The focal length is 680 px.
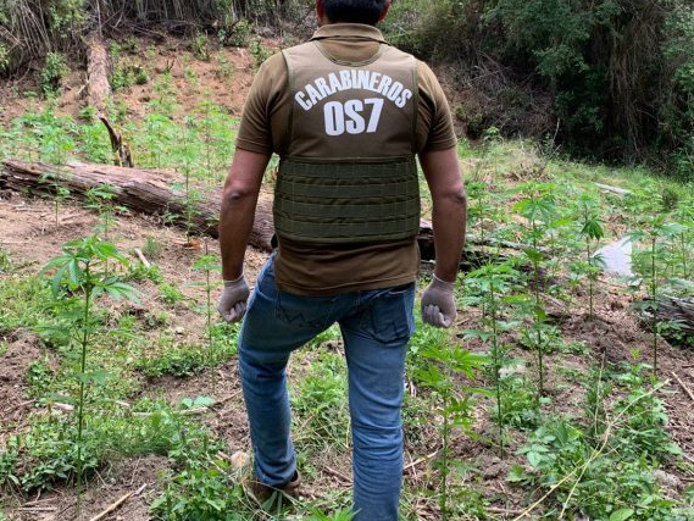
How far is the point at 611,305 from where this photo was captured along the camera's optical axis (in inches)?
187

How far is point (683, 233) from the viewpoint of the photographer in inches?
179

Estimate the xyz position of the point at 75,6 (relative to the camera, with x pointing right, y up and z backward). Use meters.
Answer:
(-5.37, 5.01, -12.82)

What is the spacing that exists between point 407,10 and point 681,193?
9.11m

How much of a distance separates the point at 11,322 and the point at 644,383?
11.0ft

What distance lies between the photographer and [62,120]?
26.4 feet

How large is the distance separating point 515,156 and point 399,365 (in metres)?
9.29

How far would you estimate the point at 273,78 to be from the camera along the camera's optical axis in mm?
1899

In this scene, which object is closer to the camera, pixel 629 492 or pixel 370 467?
pixel 370 467

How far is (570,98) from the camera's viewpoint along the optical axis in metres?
14.0

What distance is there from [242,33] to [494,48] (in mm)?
5844

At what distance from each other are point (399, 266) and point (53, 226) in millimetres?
4009

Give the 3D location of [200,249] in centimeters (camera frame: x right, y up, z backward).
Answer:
(-116, 9, -532)

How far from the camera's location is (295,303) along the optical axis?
2058 millimetres

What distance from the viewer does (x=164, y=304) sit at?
165 inches

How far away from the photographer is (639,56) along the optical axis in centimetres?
1293

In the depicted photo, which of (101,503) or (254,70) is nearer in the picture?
(101,503)

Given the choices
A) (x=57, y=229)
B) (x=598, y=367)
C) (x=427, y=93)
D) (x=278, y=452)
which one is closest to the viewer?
(x=427, y=93)

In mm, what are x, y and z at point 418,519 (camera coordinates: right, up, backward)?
(256, -936, -2555)

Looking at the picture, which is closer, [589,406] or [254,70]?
[589,406]

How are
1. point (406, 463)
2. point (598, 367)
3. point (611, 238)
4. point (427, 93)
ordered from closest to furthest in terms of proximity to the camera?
point (427, 93) → point (406, 463) → point (598, 367) → point (611, 238)

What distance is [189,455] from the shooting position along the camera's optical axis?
2569 mm

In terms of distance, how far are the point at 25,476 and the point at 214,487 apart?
0.75 m
